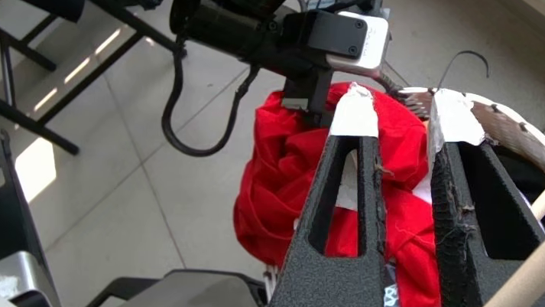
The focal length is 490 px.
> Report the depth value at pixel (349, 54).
357 mm.
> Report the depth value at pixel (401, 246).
471 mm.
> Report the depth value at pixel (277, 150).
540 mm.
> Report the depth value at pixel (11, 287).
656 mm.
